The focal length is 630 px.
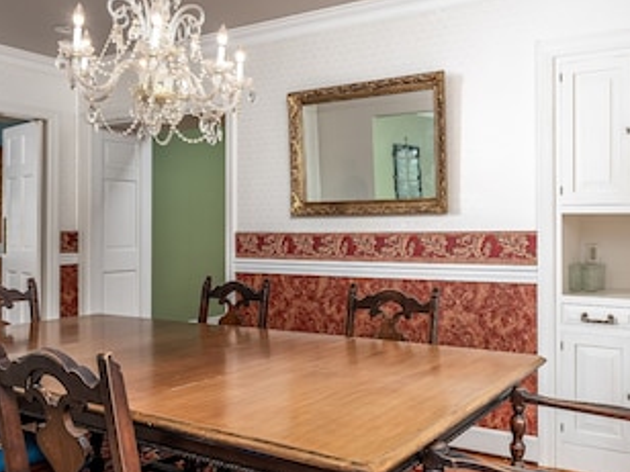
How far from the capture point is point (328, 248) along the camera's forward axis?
13.0 ft

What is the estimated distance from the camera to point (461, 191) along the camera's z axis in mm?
3388

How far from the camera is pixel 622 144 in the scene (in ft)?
9.16

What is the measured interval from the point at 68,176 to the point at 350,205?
2609 mm

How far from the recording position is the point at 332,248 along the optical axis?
155 inches

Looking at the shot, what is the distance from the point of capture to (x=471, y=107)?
333 cm

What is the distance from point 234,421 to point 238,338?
1149 mm

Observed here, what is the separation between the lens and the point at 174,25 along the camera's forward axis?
7.86 feet

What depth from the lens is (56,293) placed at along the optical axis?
17.1 ft

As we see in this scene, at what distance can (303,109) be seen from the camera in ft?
13.1

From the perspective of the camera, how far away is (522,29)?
313 cm

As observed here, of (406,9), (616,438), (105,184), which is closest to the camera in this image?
(616,438)

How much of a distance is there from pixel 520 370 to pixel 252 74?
3.02m

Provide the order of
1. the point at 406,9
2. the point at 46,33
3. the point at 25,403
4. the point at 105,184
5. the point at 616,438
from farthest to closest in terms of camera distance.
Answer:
1. the point at 105,184
2. the point at 46,33
3. the point at 406,9
4. the point at 616,438
5. the point at 25,403

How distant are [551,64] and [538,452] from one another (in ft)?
6.47

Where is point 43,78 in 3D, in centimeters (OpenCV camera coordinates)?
(-202, -122, 515)

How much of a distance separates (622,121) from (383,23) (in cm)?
154

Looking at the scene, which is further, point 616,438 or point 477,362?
point 616,438

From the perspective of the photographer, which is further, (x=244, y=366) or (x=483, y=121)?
(x=483, y=121)

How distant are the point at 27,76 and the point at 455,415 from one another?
4.59 metres

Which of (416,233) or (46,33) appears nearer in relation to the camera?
(416,233)

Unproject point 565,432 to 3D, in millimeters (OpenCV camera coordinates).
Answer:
(1244, 973, 3008)

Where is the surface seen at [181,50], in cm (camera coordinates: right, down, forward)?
(-48, -70, 243)
